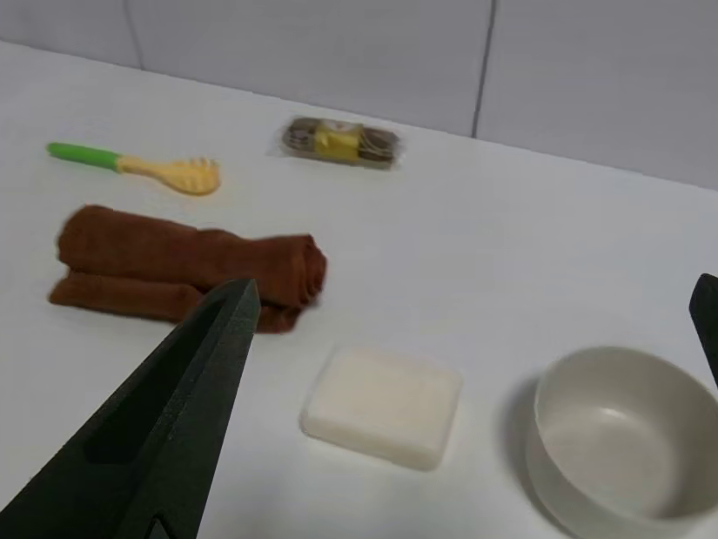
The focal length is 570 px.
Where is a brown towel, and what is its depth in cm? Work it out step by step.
Location: (146, 262)
Endpoints: (59, 253), (320, 289)
Apparent span = √((320 − 59)² + (289 − 253)²) = 263 px
Real span ≈ 18.3 cm
Depth = focal length × real span / apparent span = 570 × 18.3 / 263 = 39.7 cm
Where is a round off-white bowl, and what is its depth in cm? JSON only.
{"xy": [634, 455], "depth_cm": 35.5}
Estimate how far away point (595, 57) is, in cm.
55.2
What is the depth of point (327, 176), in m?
0.57
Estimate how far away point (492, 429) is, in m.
0.37
